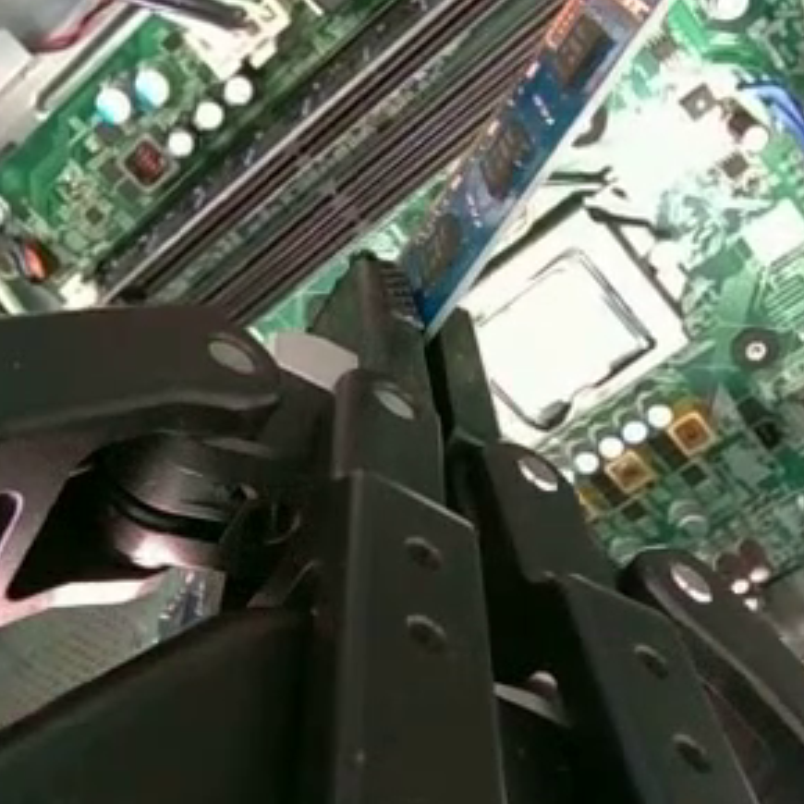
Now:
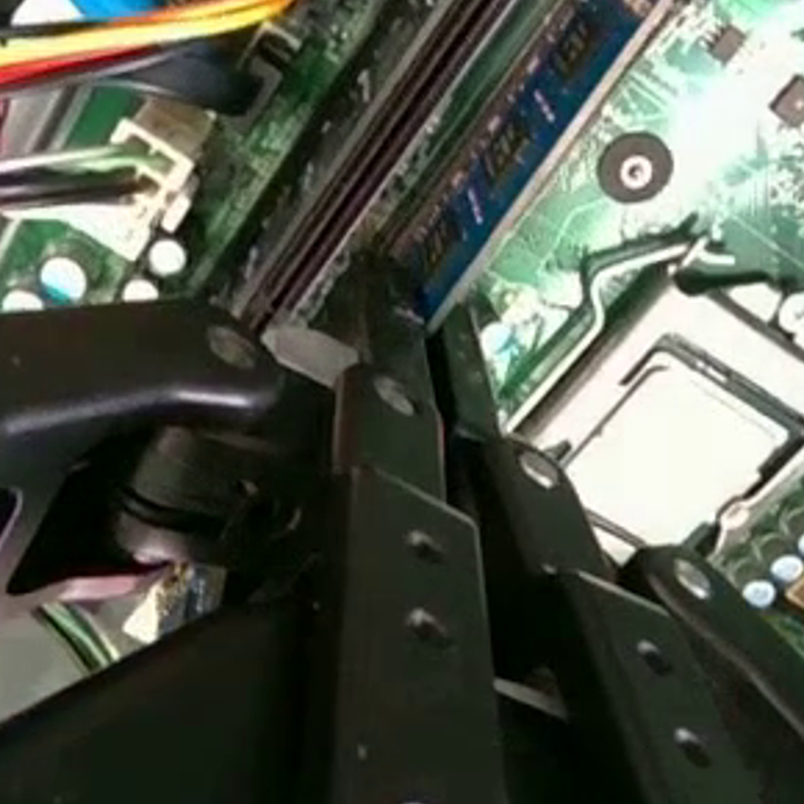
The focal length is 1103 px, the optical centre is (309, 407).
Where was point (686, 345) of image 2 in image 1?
[583, 259]
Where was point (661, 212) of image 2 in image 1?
[589, 157]
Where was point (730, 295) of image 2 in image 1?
[621, 230]
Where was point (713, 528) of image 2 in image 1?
[565, 406]
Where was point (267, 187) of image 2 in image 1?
[322, 61]
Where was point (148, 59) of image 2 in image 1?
out of view
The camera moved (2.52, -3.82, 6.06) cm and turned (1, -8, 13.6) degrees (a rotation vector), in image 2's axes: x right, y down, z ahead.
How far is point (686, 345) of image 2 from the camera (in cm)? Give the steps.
Match in image 1: (583, 259)
Lens distortion: small
Corrected for the turn = (583, 259) rotated by (-1, 8, -13.6) degrees = (708, 191)
Parallax in y = 191 - 345 = -154 px
Pixels from centre = 191 - 407 = -216 px
Depth = (focal length * move down - pixels from centre * move ahead) / parallax = (1103 * (-3.82) - (-216) * 6.06) / (-154) = (-4213.46 - (-1308.96)) / (-154) = -2904.5 / (-154) = 18.9 cm
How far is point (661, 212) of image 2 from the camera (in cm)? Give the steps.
Match in image 1: (589, 157)
Lens distortion: small
Corrected for the turn = (589, 157) rotated by (-1, 8, -13.6) degrees = (688, 87)
Parallax in y = 87 - 212 = -125 px
Pixels from centre = 87 - 407 = -320 px
Depth = (focal length * move down - pixels from centre * move ahead) / parallax = (1103 * (-3.82) - (-320) * 6.06) / (-125) = (-4213.46 - (-1939.2)) / (-125) = -2274.26 / (-125) = 18.2 cm
